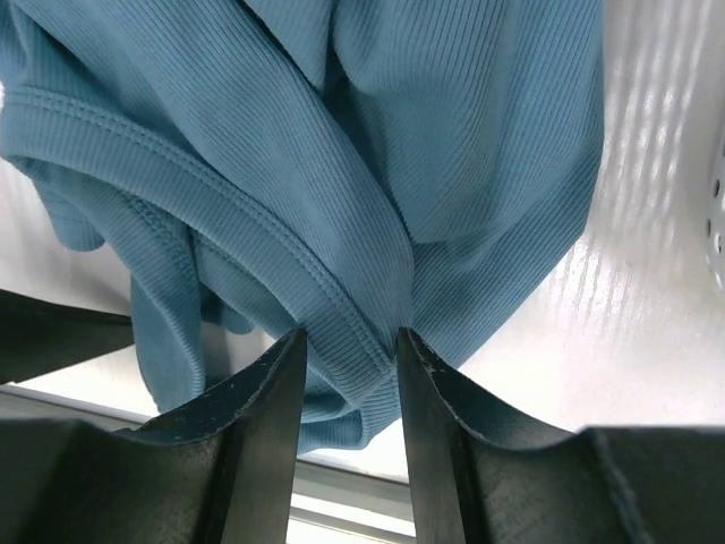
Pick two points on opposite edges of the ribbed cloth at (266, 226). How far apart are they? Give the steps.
Actual span: about 19.1 cm
Endpoints: (54, 226), (582, 226)
Apparent span = 582 - 54 = 528 px
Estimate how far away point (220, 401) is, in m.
0.085
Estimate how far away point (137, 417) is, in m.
0.247
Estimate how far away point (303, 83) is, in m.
0.126
